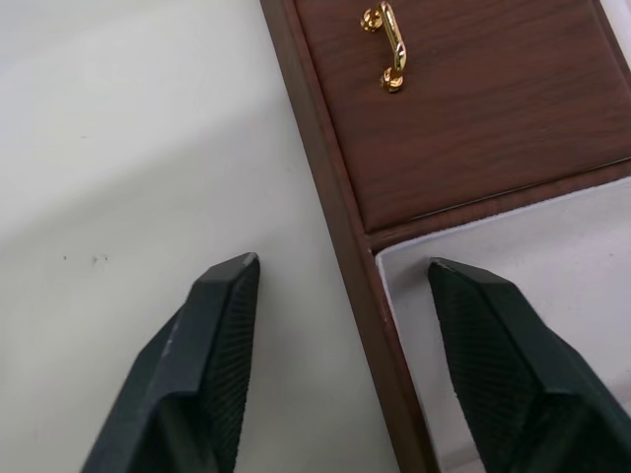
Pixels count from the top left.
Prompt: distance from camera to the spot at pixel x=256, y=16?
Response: 0.121 m

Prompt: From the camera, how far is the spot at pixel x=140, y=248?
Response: 0.105 m

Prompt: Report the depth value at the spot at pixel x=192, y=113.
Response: 0.113 m

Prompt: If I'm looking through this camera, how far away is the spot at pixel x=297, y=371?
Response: 0.099 m

